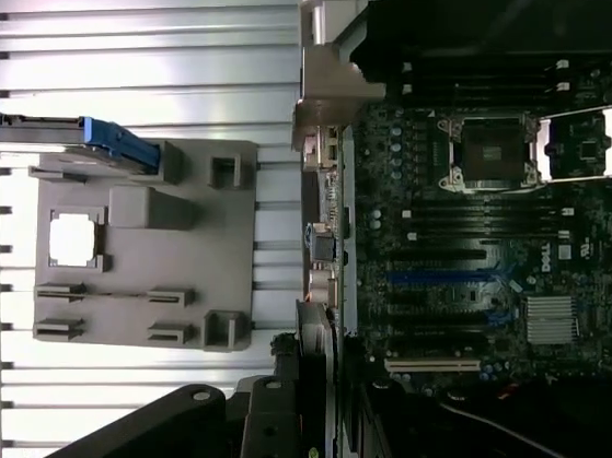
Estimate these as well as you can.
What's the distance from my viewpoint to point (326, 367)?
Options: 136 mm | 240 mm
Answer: 136 mm
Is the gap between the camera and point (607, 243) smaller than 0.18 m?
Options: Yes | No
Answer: No
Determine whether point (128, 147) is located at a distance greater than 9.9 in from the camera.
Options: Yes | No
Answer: Yes
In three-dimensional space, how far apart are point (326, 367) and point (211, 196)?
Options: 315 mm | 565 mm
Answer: 315 mm
